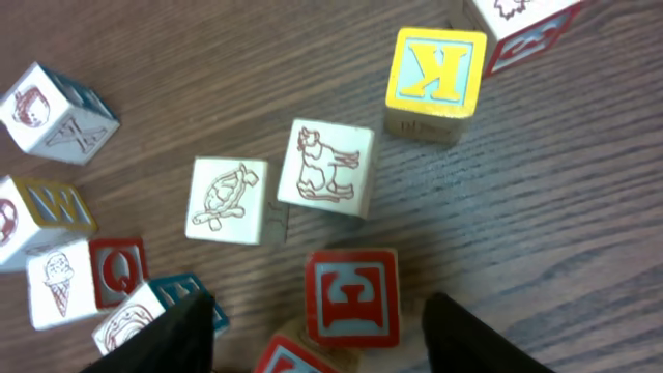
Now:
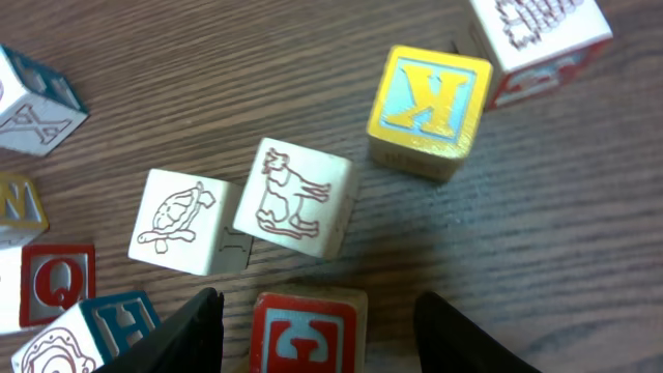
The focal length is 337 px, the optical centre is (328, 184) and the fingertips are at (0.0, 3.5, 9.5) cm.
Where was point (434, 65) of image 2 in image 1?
[437, 41]
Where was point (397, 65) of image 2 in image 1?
[405, 45]
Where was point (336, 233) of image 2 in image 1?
[366, 196]
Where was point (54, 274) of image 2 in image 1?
[115, 264]
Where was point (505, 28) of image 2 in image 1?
[494, 2]
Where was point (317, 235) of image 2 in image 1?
[353, 196]
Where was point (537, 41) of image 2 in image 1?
[522, 11]
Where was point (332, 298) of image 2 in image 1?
[371, 248]
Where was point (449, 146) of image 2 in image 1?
[457, 108]
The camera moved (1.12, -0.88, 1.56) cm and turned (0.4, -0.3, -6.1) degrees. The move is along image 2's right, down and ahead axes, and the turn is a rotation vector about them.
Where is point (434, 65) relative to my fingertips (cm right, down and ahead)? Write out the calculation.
Same point in image 1: (437, 41)
Lens distortion: small
Corrected for the turn = (437, 41) rotated by (-0.4, 0.3, 6.1) degrees = (453, 56)
Disparity in x = 453 - 434 = 19 px
Pixels from centre = 453 - 328 = 125 px
Depth = (focal length · move right - pixels from centre · move ahead) / disparity = (337 · 1.12 - 125 · 1.56) / 19 = (377.44 - 195) / 19 = 182.44 / 19 = 9.6 cm
Right of the camera = (x - centre x) · depth / focal length = (434 - 328) · 9.6 / 337 = 3.0 cm
Down from the camera = (y - centre y) · depth / focal length = (65 - 184) · 9.6 / 337 = -3.4 cm
From the fingertips = (right, down, depth) - fingertips = (3.0, -3.4, 9.6) - (0.0, 3.5, 9.5) = (3.0, -6.9, 0.1) cm
Between the fingers? no
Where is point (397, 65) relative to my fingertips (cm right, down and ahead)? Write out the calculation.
Same point in image 1: (405, 45)
Lens distortion: small
Corrected for the turn = (405, 45) rotated by (-0.4, 0.3, 6.1) degrees = (421, 57)
Disparity in x = 421 - 397 = 24 px
Pixels from centre = 421 - 328 = 93 px
Depth = (focal length · move right - pixels from centre · move ahead) / disparity = (337 · 1.12 - 93 · 1.56) / 24 = (377.44 - 145.08) / 24 = 232.36 / 24 = 9.7 cm
Right of the camera = (x - centre x) · depth / focal length = (397 - 328) · 9.7 / 337 = 2.0 cm
Down from the camera = (y - centre y) · depth / focal length = (65 - 184) · 9.7 / 337 = -3.4 cm
From the fingertips = (right, down, depth) - fingertips = (2.0, -3.4, 9.7) - (0.0, 3.5, 9.5) = (2.0, -6.9, 0.2) cm
Between the fingers? no
